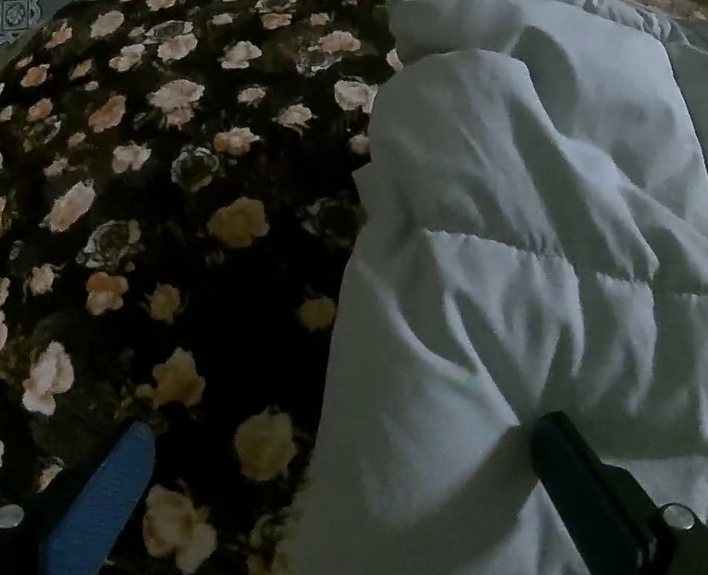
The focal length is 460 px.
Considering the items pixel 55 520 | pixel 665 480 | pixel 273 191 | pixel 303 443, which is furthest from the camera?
pixel 273 191

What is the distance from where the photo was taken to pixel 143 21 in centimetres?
36.9

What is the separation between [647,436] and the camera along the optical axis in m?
0.108

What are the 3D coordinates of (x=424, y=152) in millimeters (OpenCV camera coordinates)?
(20, -38, 126)

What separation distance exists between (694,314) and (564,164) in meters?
0.060

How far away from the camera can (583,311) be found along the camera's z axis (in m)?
0.114

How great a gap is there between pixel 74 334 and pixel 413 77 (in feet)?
0.738

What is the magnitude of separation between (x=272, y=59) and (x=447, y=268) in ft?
0.961

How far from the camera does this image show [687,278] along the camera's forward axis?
0.113 m

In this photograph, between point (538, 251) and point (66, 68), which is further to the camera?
point (66, 68)

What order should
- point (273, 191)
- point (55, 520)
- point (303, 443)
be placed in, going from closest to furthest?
point (55, 520) < point (303, 443) < point (273, 191)

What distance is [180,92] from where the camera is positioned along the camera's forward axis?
0.317m

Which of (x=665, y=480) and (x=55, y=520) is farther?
(x=665, y=480)

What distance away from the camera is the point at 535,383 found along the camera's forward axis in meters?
0.112

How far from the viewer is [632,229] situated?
0.377 feet

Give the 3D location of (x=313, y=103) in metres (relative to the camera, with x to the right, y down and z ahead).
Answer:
(-0.028, -0.130, 0.309)

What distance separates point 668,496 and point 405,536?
0.080 m

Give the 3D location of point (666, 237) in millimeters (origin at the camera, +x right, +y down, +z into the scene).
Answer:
(94, -15, 115)

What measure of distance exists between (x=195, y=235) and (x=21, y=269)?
0.420ft

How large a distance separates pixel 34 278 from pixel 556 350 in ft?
0.957

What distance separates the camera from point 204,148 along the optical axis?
29.0 centimetres

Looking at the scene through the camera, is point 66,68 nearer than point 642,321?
No

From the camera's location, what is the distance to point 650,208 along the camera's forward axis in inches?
4.66
